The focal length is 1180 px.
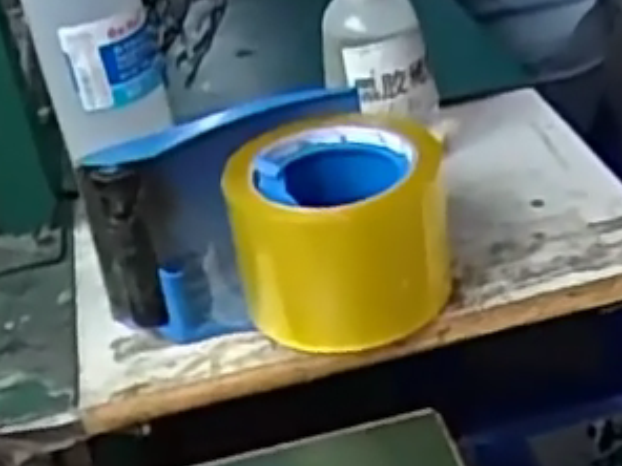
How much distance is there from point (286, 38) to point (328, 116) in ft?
1.14

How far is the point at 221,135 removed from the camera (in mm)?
577

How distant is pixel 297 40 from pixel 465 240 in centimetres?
35.4

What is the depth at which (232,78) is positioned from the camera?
0.89 metres

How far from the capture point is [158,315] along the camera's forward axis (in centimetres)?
57.1

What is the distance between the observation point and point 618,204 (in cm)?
62.4

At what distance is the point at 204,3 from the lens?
3.270 feet

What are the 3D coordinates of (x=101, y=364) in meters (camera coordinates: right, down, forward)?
(-0.101, 0.064, 0.576)

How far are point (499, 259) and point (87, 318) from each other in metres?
0.21

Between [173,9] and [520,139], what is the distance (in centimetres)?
41.0

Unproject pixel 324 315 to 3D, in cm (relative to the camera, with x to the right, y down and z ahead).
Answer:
(0.7, 3.8, 54.0)

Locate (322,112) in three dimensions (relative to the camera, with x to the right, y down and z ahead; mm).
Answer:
(6, -60, 584)

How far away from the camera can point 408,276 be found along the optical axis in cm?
54.4

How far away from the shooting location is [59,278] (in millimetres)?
647

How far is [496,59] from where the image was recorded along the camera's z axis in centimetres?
123.5

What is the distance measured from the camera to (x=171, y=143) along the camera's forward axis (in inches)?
21.78
